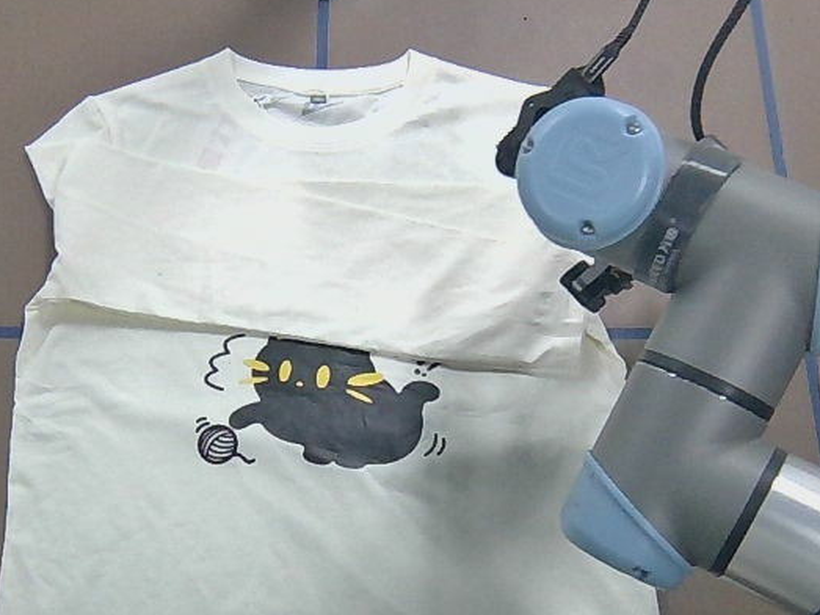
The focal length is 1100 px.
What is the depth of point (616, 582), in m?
0.820
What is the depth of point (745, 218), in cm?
55.0
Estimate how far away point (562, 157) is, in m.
0.563
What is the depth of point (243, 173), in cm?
94.3
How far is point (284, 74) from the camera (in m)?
0.983
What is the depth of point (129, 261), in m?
0.910
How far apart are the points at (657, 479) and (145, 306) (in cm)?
48.5
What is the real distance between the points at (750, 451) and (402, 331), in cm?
38.1
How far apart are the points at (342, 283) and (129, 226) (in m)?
0.187
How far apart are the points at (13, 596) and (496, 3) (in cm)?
68.8
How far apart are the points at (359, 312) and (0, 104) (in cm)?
38.3
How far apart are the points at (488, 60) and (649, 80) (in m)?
0.146
